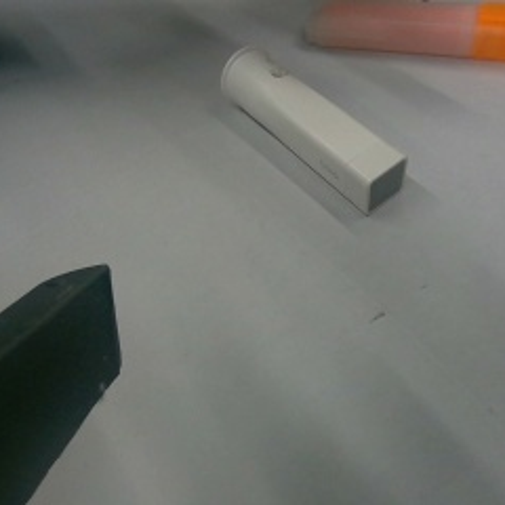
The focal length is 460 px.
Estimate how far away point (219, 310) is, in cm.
15.7
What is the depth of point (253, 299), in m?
0.158
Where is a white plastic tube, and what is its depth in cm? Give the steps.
Location: (356, 163)
Opposite edges: (292, 150), (331, 103)
Size in pixels = sqrt((331 - 292)**2 + (150 - 103)**2) = 61 px
Physical size ~ 2.3 cm
Distance from the camera = focal length * physical size / size in pixels = 460 * 2.3 / 61 = 17.3 cm
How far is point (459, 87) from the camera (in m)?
0.205
